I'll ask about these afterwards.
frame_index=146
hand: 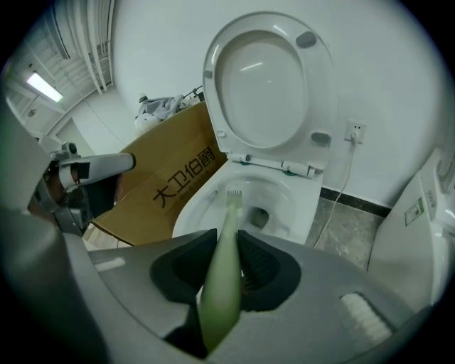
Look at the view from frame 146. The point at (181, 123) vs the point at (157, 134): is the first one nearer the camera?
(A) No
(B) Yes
A
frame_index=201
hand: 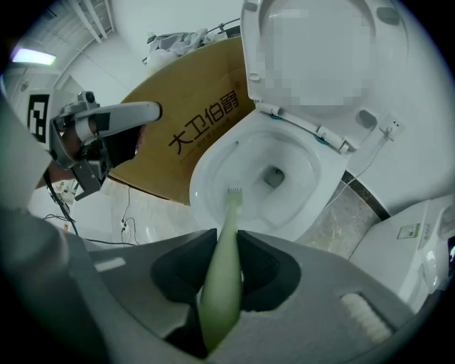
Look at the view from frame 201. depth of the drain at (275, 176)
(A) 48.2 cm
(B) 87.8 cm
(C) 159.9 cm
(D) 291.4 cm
A
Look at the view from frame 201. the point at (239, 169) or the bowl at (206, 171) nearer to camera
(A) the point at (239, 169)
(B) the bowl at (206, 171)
B
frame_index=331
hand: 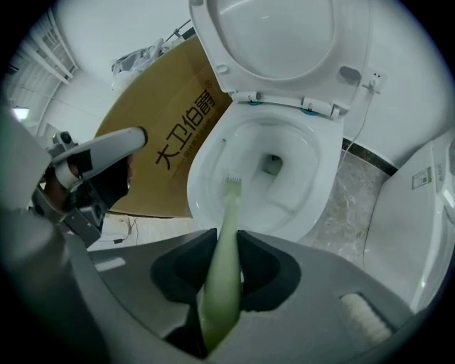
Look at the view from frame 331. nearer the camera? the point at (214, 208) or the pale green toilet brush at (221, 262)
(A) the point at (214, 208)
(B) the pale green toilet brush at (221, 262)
B
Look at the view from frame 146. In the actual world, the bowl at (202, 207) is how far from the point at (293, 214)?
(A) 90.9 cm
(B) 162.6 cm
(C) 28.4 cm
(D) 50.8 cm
C
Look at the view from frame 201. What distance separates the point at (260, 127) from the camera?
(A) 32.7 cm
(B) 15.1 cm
A
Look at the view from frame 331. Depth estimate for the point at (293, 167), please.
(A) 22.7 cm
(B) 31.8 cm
B
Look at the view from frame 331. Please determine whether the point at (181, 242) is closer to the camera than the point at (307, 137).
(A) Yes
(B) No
A
